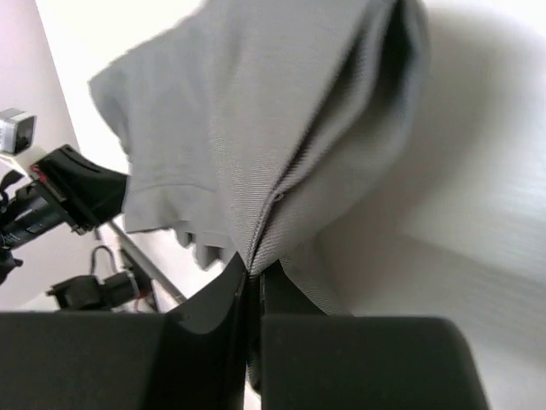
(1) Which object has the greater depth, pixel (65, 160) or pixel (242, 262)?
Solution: pixel (65, 160)
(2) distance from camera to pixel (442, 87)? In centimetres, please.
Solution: 13.5
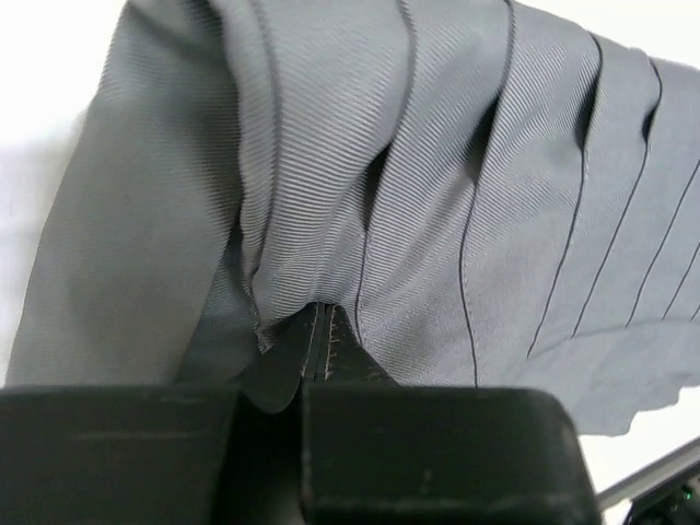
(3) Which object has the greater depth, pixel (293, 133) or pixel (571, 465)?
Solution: pixel (293, 133)
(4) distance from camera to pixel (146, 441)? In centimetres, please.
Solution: 3.1
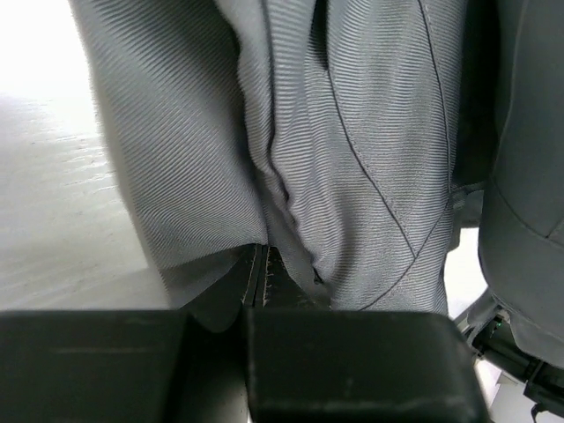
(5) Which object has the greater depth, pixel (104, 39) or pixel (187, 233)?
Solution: pixel (187, 233)
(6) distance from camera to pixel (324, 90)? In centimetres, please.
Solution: 11.8
